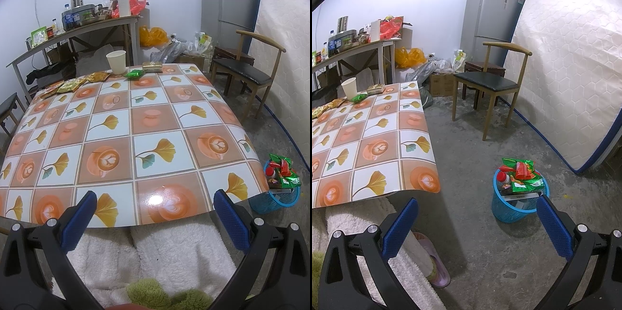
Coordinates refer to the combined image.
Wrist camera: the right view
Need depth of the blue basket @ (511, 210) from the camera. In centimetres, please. 51.0 cm.
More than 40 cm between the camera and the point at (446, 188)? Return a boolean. True
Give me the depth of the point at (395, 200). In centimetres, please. 69.2 cm.
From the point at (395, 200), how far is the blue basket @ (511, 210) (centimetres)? 58.2 cm.
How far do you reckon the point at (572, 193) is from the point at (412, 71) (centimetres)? 207.2 cm.
